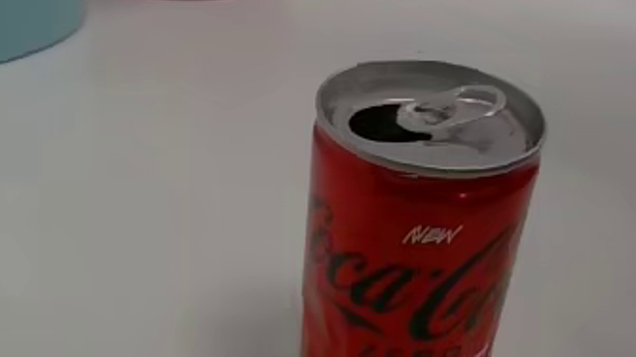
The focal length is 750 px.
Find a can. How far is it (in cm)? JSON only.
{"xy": [416, 206], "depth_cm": 15.1}
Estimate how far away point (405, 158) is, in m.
0.150
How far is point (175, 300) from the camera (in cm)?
25.4
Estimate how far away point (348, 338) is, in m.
0.176
